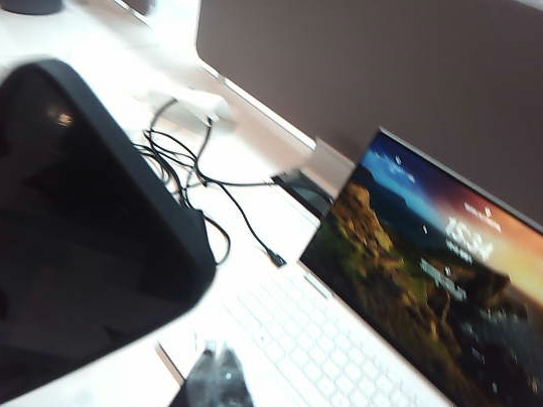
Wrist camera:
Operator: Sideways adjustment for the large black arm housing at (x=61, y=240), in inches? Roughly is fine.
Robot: 2 inches to the left.
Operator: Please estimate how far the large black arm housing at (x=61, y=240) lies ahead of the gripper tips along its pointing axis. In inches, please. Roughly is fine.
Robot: 2 inches.
